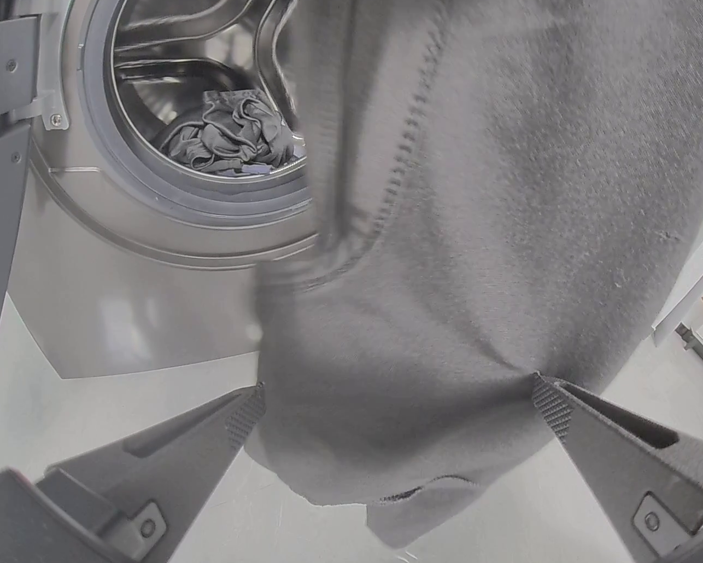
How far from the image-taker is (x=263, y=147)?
373 mm

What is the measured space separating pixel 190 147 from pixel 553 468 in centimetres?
93.2

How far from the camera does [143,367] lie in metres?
0.415

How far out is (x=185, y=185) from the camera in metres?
0.292

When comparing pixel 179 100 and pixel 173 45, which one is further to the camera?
pixel 179 100

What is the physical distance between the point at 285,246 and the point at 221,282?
0.098 m

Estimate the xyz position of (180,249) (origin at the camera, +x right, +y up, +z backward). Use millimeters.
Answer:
(-203, 33, -312)

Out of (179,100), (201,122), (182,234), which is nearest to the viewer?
(182,234)

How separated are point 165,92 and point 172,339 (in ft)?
1.349

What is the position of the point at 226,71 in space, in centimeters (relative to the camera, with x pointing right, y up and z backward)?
(-23.6, 36.0, -40.7)

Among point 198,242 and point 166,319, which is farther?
point 166,319

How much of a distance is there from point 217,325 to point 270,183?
9.14 inches

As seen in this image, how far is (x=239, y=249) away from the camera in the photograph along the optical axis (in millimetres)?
352

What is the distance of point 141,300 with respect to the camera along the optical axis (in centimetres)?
32.7

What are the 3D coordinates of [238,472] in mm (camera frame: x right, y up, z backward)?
(-177, -292, -386)

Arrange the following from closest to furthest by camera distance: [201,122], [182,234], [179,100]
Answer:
1. [182,234]
2. [201,122]
3. [179,100]

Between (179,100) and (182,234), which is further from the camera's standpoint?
(179,100)

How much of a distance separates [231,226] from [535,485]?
74.5 cm

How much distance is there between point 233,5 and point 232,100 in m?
0.180

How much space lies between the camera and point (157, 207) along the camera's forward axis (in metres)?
0.265

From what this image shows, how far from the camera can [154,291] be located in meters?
0.329

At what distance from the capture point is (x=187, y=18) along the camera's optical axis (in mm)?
310

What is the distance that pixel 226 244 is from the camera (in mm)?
339
